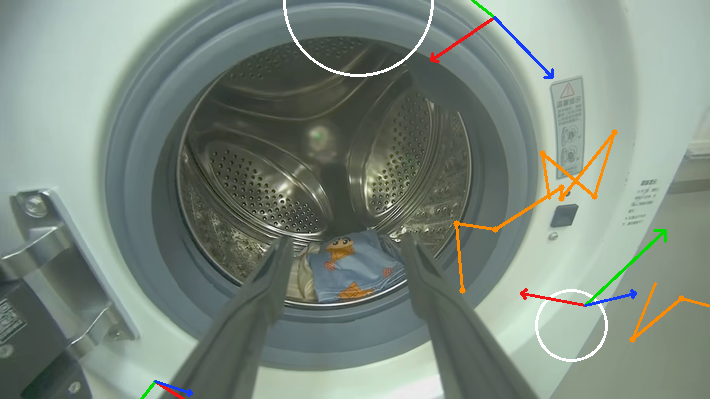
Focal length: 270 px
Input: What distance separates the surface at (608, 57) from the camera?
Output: Roughly 175 mm.
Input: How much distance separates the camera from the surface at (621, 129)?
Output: Close to 198 mm.
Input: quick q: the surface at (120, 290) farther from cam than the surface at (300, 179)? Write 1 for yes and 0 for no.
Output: 0
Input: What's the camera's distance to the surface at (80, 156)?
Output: I'd estimate 150 mm.
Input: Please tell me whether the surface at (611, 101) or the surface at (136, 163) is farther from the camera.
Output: It's the surface at (611, 101).
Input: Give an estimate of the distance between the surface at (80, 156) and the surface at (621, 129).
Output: ~366 mm
